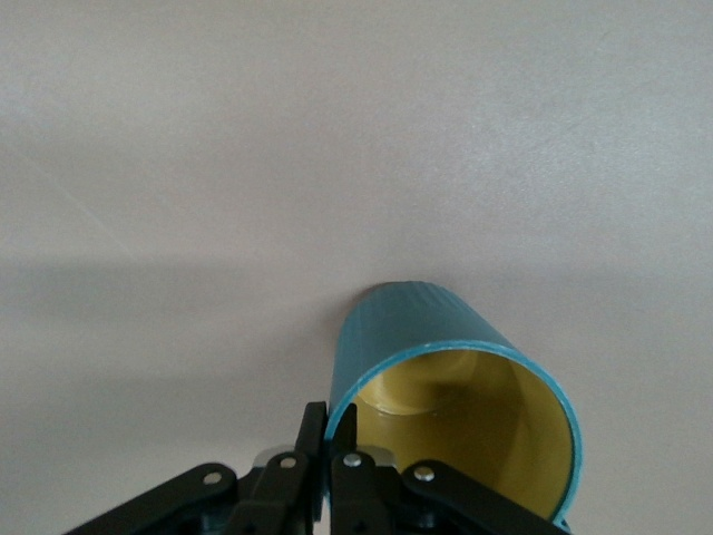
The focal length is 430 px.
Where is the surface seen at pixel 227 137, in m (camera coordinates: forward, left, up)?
(0.219, 0.067, 0.067)

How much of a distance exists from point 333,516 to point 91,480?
0.223 metres

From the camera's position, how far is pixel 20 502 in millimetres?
242

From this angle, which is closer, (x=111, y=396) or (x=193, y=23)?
(x=193, y=23)

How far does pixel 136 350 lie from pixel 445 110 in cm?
20.7

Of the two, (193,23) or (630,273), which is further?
(630,273)

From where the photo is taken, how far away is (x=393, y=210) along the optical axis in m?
0.225

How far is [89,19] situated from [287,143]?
0.113 m

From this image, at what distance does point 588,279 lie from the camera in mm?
232

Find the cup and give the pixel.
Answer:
[447,358]

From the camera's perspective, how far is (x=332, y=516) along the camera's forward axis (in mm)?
88

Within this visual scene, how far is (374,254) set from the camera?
228mm

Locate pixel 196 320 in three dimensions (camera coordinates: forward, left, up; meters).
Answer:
(0.231, 0.087, -0.027)

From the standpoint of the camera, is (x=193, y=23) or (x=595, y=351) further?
(x=595, y=351)

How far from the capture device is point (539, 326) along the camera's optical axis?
0.235 metres

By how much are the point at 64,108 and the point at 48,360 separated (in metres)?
0.133

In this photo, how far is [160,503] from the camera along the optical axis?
0.099 metres

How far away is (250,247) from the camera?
226mm
